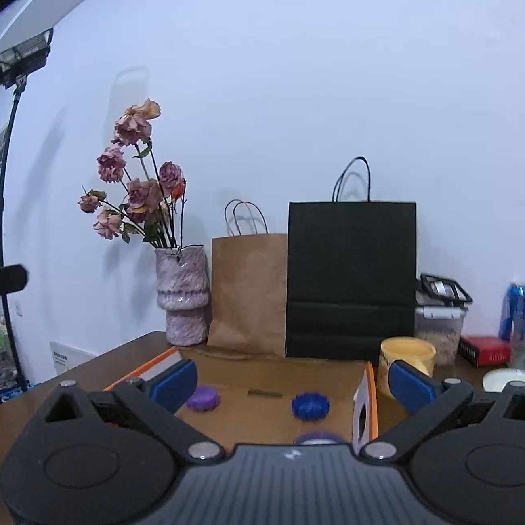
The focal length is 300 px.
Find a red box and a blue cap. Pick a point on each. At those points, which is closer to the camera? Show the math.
Red box: pixel (482, 350), depth ≈ 52.1 cm
Blue cap: pixel (309, 405), depth ≈ 40.6 cm
Compare the depths: 40.6 < 52.1
Closer to the camera: blue cap
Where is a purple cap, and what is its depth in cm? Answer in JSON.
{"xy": [204, 400], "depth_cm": 41.6}
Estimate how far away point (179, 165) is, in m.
0.74
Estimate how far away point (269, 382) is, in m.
0.47
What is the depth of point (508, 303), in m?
0.56
